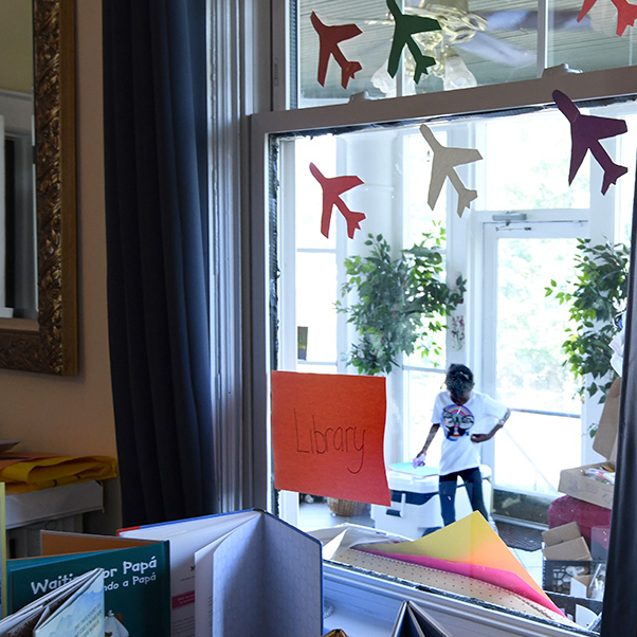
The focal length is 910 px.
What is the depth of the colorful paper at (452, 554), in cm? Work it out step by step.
Endpoints: (356, 545), (566, 621)
Physical span ≈ 37.0 cm
Span in the image = √((566 − 356)² + (621 − 545)²) = 223 px
Depth = focal length × physical span / span in the image = 910 × 37.0 / 223 = 151.0 cm
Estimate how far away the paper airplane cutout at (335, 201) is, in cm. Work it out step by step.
Endpoints: (313, 162), (326, 237)
Physical span ≈ 13.4 cm
Span in the image = √((326 − 313)² + (237 − 162)²) = 76 px
Depth = focal length × physical span / span in the image = 910 × 13.4 / 76 = 160.4 cm
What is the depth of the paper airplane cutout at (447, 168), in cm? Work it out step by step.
Endpoints: (423, 124), (432, 210)
Physical span ≈ 13.5 cm
Span in the image = √((432 − 423)² + (210 − 124)²) = 86 px
Depth = focal length × physical span / span in the image = 910 × 13.5 / 86 = 142.8 cm
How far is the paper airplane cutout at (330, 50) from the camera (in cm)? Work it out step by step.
Endpoints: (313, 11), (346, 88)
Physical span ≈ 14.4 cm
Span in the image = √((346 − 313)² + (88 − 11)²) = 84 px
Depth = focal length × physical span / span in the image = 910 × 14.4 / 84 = 156.0 cm
